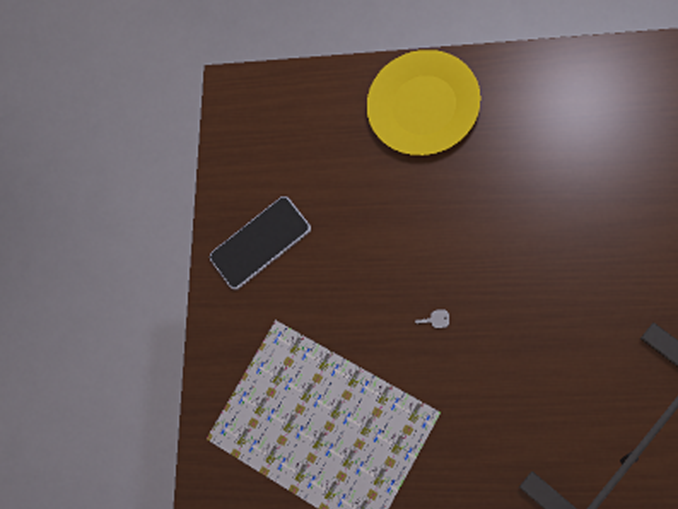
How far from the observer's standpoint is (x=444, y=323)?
4.391 feet

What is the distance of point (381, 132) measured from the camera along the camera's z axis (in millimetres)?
1434

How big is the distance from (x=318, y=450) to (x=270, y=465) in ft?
0.252

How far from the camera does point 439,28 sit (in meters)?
2.375

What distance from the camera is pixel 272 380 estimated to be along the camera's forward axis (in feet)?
4.517

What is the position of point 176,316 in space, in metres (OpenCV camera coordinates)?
(-0.418, 0.161, 2.314)

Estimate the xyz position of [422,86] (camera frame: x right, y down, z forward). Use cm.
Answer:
(13.7, -27.5, 145.2)

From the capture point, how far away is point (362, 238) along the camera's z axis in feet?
4.619

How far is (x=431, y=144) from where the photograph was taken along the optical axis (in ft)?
4.634

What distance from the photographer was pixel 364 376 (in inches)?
53.01

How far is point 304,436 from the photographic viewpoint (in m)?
1.342

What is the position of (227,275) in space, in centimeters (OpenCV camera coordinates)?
(-17.7, 3.4, 143.2)

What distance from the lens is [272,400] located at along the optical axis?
4.488 feet
